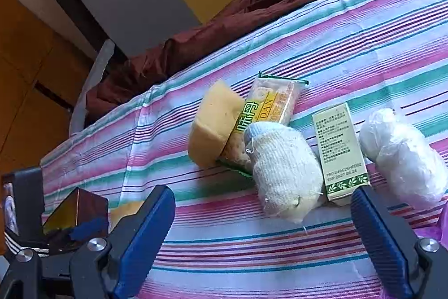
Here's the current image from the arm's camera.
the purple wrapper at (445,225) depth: 134 millimetres
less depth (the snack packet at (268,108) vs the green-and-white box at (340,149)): the green-and-white box
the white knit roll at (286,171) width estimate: 49 millimetres
